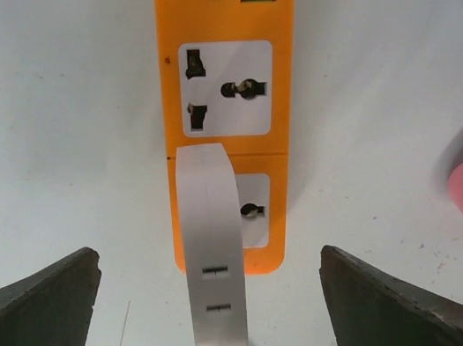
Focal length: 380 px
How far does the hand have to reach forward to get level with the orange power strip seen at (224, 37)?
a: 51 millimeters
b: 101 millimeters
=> a: 51 millimeters
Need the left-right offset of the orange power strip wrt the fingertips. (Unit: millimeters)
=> 5 millimeters right.
